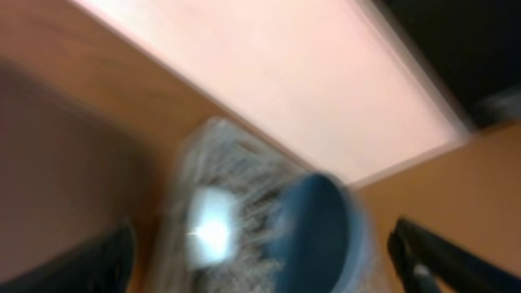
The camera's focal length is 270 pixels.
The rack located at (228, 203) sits 0.38 m from the camera.
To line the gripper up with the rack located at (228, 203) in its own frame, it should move 0.04 m to the left and 0.16 m down.
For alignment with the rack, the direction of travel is left.
